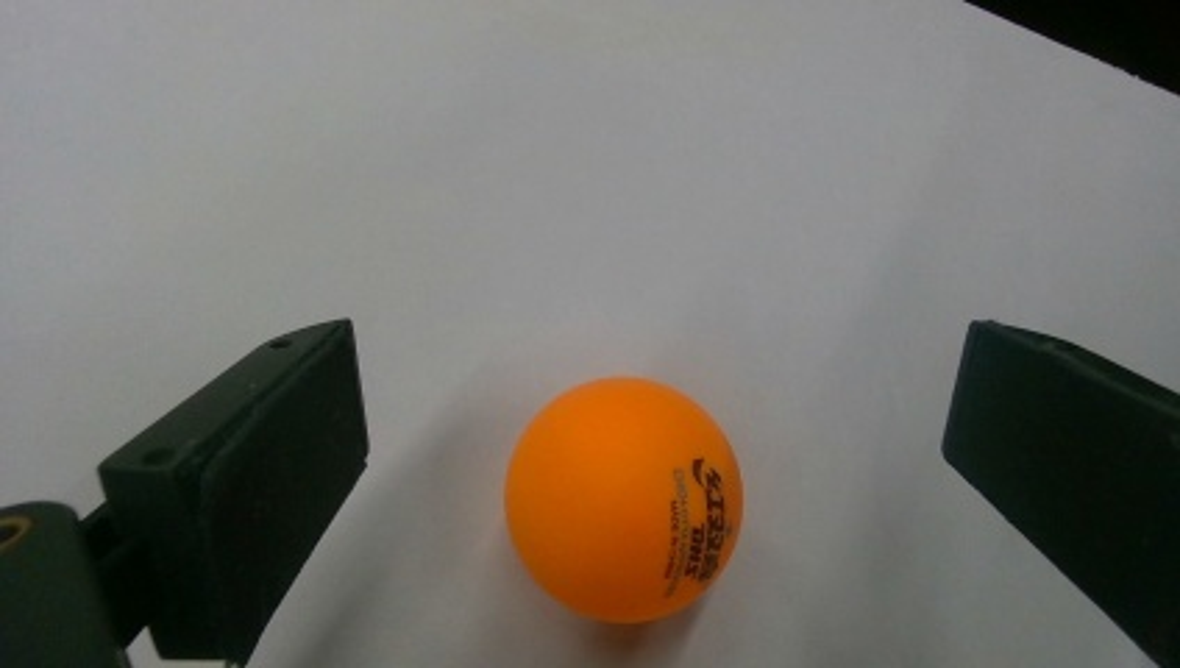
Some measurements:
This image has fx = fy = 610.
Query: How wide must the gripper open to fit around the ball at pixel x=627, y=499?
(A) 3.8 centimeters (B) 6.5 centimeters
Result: (A) 3.8 centimeters
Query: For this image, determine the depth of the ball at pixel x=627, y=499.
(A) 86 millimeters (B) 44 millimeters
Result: (A) 86 millimeters
